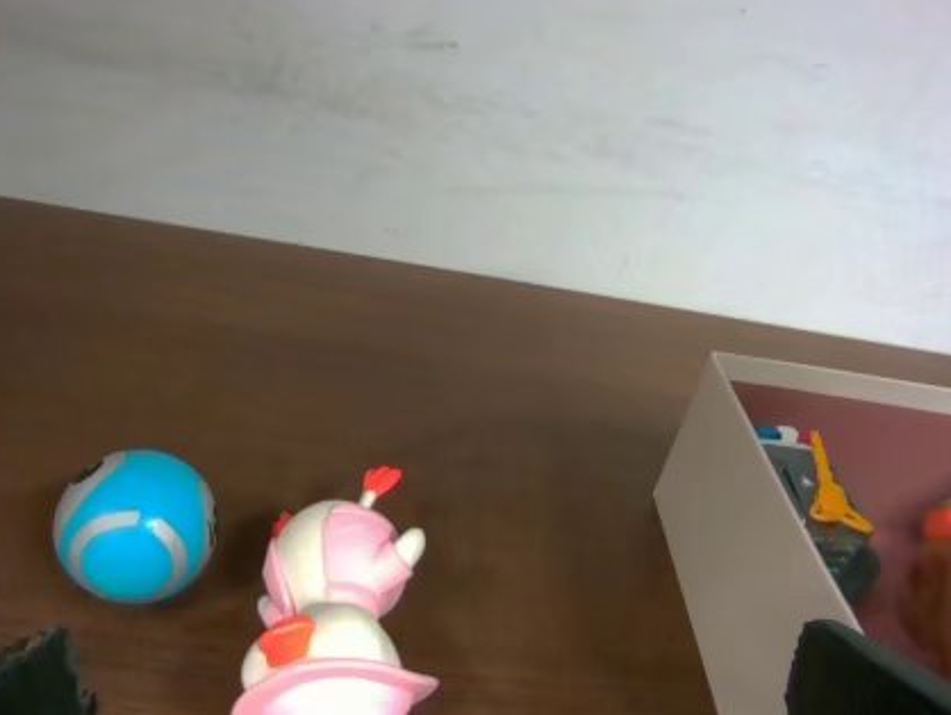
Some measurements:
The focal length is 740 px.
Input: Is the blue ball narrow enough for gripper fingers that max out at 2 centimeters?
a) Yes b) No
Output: b
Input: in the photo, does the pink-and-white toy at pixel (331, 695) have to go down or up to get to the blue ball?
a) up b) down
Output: a
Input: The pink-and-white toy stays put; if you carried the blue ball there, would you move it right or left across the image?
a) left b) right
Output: b
